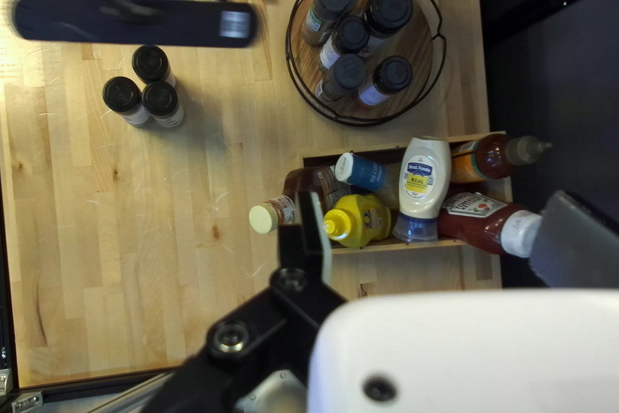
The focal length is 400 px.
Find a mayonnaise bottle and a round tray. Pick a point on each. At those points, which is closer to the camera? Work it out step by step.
Mayonnaise bottle: at (426, 161), depth ≈ 50.9 cm
Round tray: at (416, 45), depth ≈ 62.5 cm
Depths: 50.9 < 62.5
Answer: mayonnaise bottle
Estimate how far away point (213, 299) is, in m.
0.618
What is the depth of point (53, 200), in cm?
59.4
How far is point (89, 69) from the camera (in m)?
0.599
